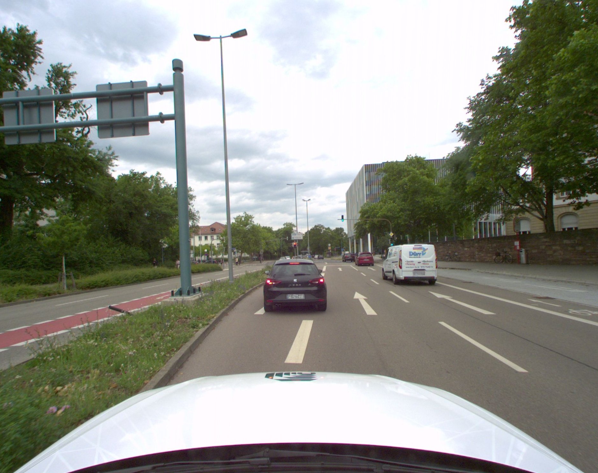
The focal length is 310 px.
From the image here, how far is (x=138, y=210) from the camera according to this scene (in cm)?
3607

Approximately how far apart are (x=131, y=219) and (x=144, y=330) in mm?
34268

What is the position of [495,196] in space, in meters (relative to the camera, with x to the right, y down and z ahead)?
(14.78, -2.90, 24.37)

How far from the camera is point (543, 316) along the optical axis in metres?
7.57

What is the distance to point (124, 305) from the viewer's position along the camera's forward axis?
11.0 metres

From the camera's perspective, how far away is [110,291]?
17.6m

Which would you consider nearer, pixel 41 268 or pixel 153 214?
pixel 41 268

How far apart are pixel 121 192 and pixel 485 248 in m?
38.2

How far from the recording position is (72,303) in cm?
1249

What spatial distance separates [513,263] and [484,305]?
19265mm

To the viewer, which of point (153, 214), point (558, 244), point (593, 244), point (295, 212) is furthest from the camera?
point (295, 212)

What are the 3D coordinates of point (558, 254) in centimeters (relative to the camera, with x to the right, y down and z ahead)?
(1751, 124, 2172)

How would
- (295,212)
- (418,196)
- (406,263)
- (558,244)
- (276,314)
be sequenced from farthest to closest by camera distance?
(295,212) → (418,196) → (558,244) → (406,263) → (276,314)

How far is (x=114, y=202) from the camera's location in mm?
35495

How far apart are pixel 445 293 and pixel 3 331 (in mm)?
13745

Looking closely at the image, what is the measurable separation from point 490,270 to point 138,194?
114 feet

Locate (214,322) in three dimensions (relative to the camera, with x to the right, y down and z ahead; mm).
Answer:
(-1908, 1905, 6790)

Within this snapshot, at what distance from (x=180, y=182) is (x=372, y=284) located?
10.4m

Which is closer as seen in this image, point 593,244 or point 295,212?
point 593,244

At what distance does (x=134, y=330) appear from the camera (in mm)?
5711

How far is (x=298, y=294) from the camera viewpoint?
758 cm

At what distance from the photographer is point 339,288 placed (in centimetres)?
1424
